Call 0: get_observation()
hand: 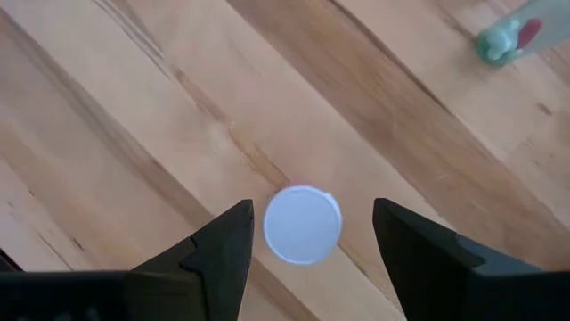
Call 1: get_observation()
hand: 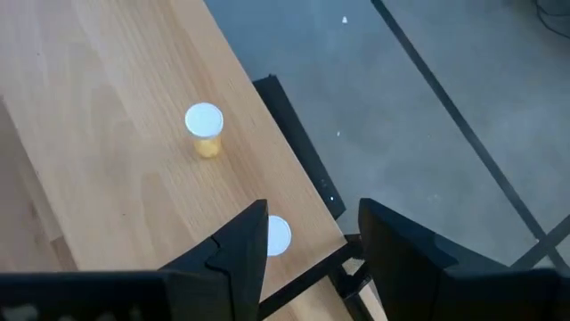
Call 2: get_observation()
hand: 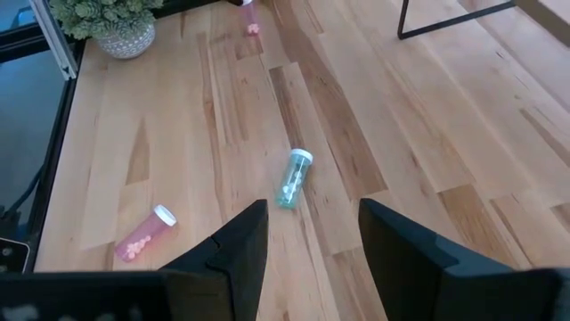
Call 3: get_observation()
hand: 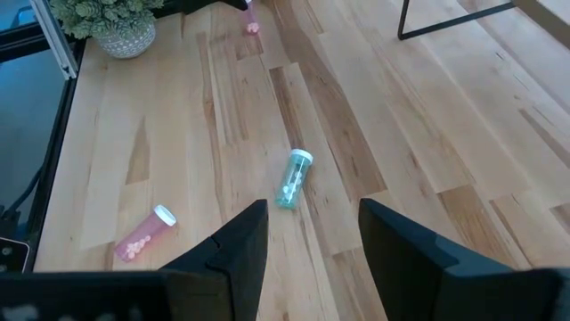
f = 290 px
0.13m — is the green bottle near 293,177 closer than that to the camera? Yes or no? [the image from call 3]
no
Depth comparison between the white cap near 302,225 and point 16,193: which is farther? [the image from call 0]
point 16,193
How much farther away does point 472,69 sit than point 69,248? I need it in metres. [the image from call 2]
about 0.050m
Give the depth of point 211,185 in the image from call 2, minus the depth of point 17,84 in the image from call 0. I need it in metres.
0.185m
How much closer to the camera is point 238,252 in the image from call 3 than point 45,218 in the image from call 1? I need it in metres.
0.278m
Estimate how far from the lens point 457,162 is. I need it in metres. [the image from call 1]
about 1.561m
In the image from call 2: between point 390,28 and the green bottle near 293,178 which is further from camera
point 390,28
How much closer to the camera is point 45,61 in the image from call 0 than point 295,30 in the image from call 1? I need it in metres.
1.417m
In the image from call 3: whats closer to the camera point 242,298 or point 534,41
point 242,298
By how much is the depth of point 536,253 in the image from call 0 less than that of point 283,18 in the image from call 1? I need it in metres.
1.418m
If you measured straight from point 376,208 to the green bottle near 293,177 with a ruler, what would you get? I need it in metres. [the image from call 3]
about 0.225m
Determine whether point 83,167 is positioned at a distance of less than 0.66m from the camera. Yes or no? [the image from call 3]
yes
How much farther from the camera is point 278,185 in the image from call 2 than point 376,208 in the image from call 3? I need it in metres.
0.234m
